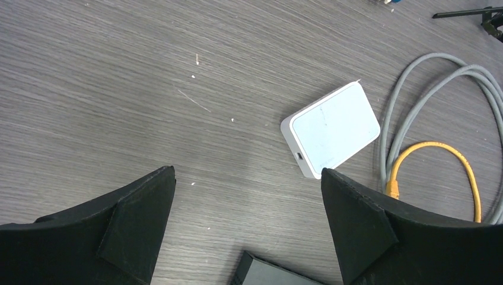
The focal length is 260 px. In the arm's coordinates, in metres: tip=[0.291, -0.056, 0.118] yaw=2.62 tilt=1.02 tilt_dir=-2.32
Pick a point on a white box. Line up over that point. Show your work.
White box: pixel (332, 127)
Where the gripper would land: (210, 173)
Error right in the picture ≈ 0.123 m
Error up in the picture ≈ 0.047 m
Picture right, in the arm's axes = (cos(yaw), sin(yaw)) = (cos(2.62), sin(2.62)) = (-0.867, 0.498)
Picture up, in the arm's axes = (-sin(yaw), cos(yaw)) = (-0.498, -0.867)
Move = error right × picture right + error up × picture up = 0.123 × (-0.867, 0.498) + 0.047 × (-0.498, -0.867) = (-0.130, 0.021) m
Goal = tip + move = (0.291, -0.056) + (-0.130, 0.021) = (0.161, -0.035) m
Length of the move = √((-0.130)² + 0.021²) = 0.132 m
Lined up before the move (within 0.02 m)? 0.132 ≥ 0.02, so no
